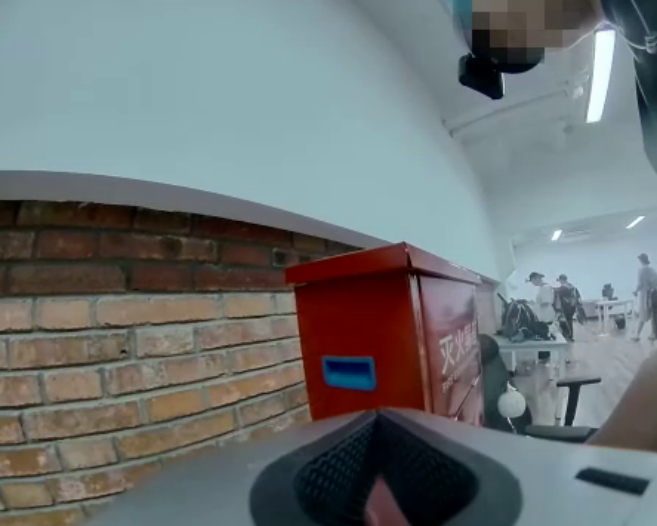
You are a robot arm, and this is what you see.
**Compute the depth of pixel x=218, y=320 in camera coordinates. In millimeters, please.**
~445 mm

**Depth estimate for pixel x=261, y=385, please. In millimeters, please.**
~456 mm

**Find the distance between the box at pixel x=378, y=343 and pixel x=261, y=385. In millimeters, please.**
~368 mm

**How far from the camera would you say the box at pixel x=378, y=343 is? In millimeters, please.**
~216 mm

**How far away does pixel x=457, y=141 sit from the point where this was shot? In millimeters, please.**
~1923 mm

